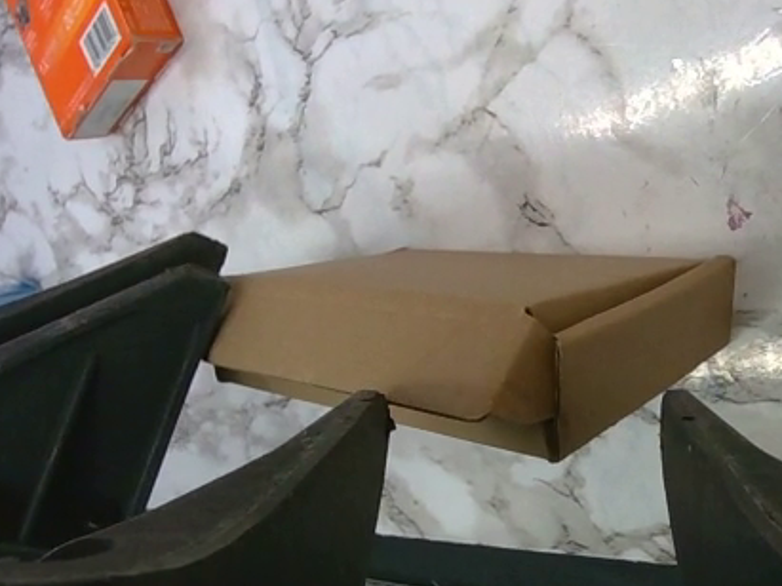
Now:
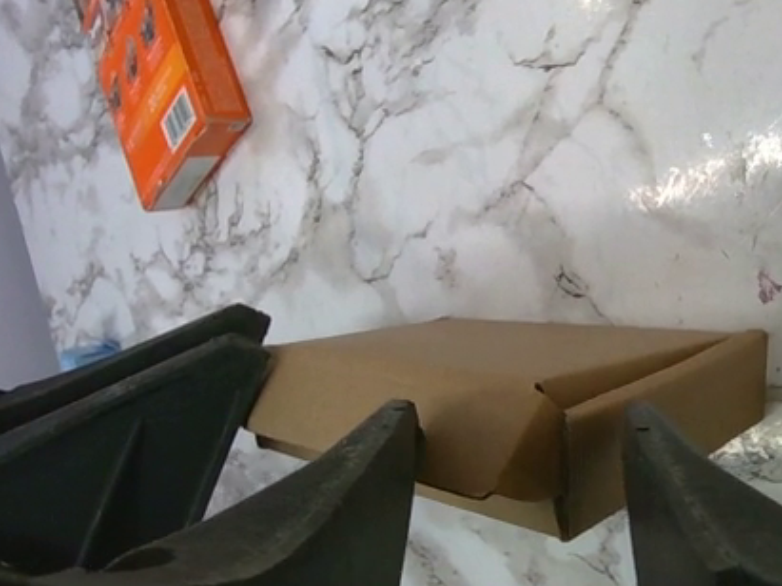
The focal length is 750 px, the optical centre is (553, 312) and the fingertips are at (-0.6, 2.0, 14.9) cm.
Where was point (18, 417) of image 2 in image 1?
out of view
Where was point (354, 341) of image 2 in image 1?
[318, 272]
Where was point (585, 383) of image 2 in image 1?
[571, 307]
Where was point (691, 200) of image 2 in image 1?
[661, 128]
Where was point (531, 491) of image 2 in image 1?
[524, 414]
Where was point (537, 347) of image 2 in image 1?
[512, 275]
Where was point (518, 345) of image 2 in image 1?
[491, 273]
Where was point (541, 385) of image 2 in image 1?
[530, 309]
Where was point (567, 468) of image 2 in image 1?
[558, 392]
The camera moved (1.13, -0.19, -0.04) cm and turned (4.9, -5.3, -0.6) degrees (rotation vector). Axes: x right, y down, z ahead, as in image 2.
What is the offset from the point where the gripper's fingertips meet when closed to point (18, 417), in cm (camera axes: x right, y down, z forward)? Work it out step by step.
Same point in image 1: out of view, so can't triangulate
Estimated depth: about 21.1 cm
Right of the camera: about -15.3 cm
Down from the camera: about 3.0 cm
Offset = (right, down, depth) - fingertips = (-15.3, 3.0, 21.1) - (-0.6, 2.0, 14.9) = (-14.7, 1.0, 6.2) cm
Between the fingers? no
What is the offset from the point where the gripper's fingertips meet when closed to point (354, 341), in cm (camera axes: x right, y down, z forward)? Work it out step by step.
Same point in image 1: (318, 272)
Lens distortion: small
Corrected for the turn = (318, 272) rotated by (-4.9, 5.3, 0.6) degrees = (393, 334)
Shift in x = 393 - 354 = 39 px
Pixels from centre = 393 - 553 = -160 px
Depth = (focal length * move right - pixels from centre * move ahead) / shift = (750 * 1.13 - (-160) * (-0.04)) / 39 = (847.5 - 6.4) / 39 = 841.1 / 39 = 21.6 cm
Right of the camera = (x - centre x) * depth / focal length = (354 - 553) * 21.6 / 750 = -5.7 cm
Down from the camera = (y - centre y) * depth / focal length = (341 - 312) * 21.6 / 750 = 0.8 cm
Offset = (right, down, depth) - fingertips = (-5.7, 0.8, 21.6) - (-0.6, 2.0, 14.9) = (-5.1, -1.2, 6.7) cm
Between the fingers? no
